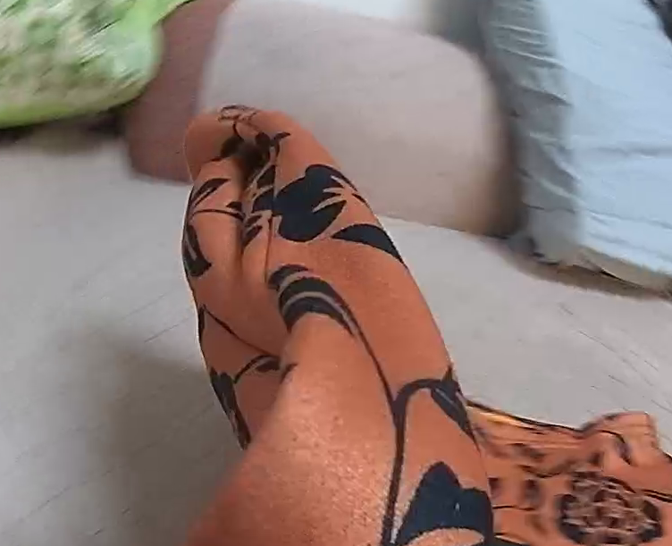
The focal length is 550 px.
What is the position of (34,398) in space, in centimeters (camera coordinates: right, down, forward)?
(-22.0, 8.1, 34.9)

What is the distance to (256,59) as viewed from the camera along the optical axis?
2.226 feet

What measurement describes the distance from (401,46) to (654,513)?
0.676m

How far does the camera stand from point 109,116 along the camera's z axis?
0.709 meters

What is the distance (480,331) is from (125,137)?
0.528 m

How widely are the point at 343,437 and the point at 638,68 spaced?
33.61 inches

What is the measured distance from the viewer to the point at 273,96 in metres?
0.676

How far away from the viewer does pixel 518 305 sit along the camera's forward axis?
59.9 cm

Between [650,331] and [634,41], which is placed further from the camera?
[634,41]

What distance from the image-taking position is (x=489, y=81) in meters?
0.741

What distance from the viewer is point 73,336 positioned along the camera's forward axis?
0.411 meters

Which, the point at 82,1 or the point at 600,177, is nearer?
the point at 82,1

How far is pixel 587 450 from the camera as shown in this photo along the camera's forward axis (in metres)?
0.351

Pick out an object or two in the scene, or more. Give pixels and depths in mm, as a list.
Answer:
- light blue pillow [611, 136]: 628 mm

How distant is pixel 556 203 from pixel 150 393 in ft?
1.586

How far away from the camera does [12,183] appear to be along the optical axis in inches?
22.96

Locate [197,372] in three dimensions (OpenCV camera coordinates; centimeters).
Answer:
(-10.7, 7.4, 41.0)

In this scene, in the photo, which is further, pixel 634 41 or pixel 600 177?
pixel 634 41
